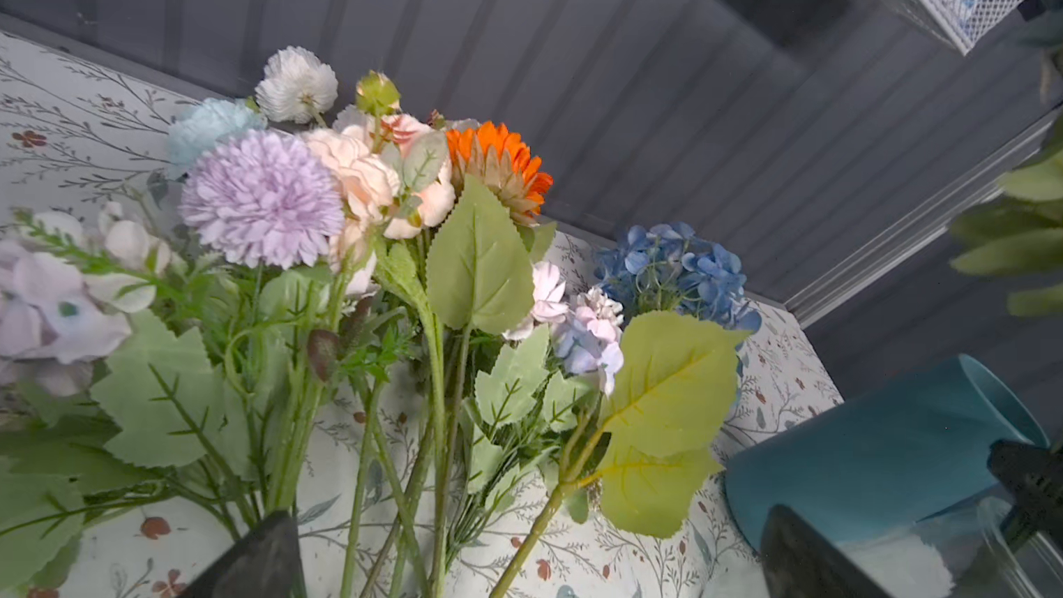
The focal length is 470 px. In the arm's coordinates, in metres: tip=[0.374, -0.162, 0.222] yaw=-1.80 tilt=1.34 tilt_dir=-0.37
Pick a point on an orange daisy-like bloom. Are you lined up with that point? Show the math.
Orange daisy-like bloom: at (487, 151)
Where the gripper would land if it went straight down: below the picture
Error right in the picture: about 0.010 m
Error up in the picture: about 0.256 m
Picture right, in the arm's axes = (cos(yaw), sin(yaw)) = (cos(-1.80), sin(-1.80)) = (-0.227, -0.974)
Picture up, in the arm's axes = (-sin(yaw), cos(yaw)) = (0.974, -0.227)
Move = error right * picture right + error up * picture up = 0.010 * (-0.227, -0.974) + 0.256 * (0.974, -0.227) = (0.247, -0.068) m
New position = tip + move = (0.374, -0.162) + (0.247, -0.068) = (0.621, -0.230) m
Distance to move = sqrt(0.247^2 + (-0.068)^2) = 0.256 m
Lined up (within 0.02 m)? 0.256 >= 0.02, so no
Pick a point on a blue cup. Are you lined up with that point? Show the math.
Blue cup: at (886, 459)
Where the gripper would land if it went straight down: below the picture
Error right in the picture: about 0.339 m
Error up in the picture: about 0.125 m
Picture right, in the arm's axes = (cos(yaw), sin(yaw)) = (cos(-1.80), sin(-1.80)) = (-0.227, -0.974)
Picture up, in the arm's axes = (-sin(yaw), cos(yaw)) = (0.974, -0.227)
Move = error right * picture right + error up * picture up = 0.339 * (-0.227, -0.974) + 0.125 * (0.974, -0.227) = (0.045, -0.359) m
New position = tip + move = (0.374, -0.162) + (0.045, -0.359) = (0.419, -0.521) m
Distance to move = sqrt(0.045^2 + (-0.359)^2) = 0.362 m
Lined up (within 0.02 m)? 0.362 >= 0.02, so no
